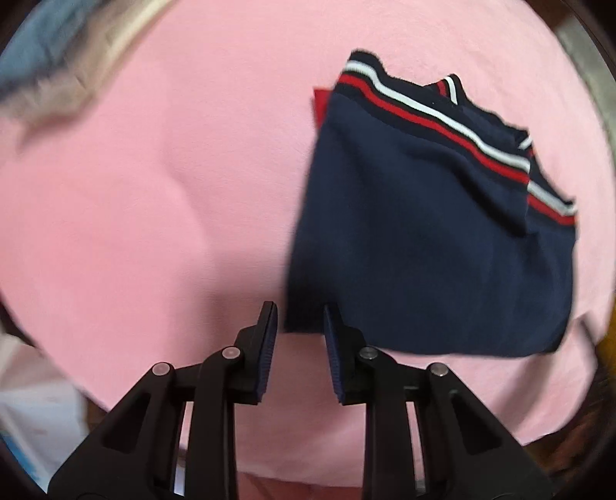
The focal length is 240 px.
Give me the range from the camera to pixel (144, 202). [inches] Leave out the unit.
5.6

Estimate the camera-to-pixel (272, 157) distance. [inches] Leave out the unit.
5.7

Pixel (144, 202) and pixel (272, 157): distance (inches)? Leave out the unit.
3.9

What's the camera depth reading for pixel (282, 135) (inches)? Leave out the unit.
5.7

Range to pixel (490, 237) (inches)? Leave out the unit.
5.5

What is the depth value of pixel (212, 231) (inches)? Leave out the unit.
5.6

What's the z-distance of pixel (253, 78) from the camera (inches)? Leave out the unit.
5.8

